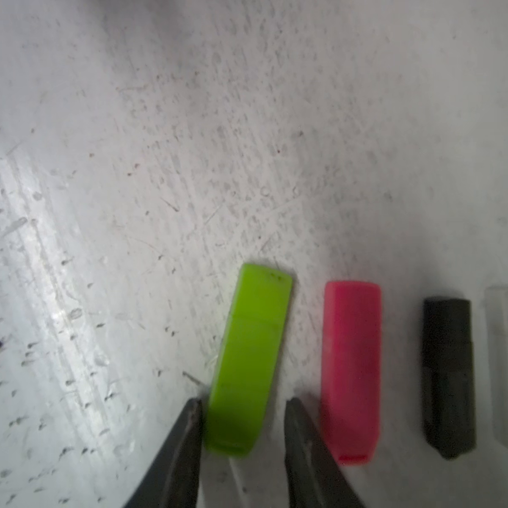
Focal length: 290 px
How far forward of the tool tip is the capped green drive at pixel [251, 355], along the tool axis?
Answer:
roughly 7mm
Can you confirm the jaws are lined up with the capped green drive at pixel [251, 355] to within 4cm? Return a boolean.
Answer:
true
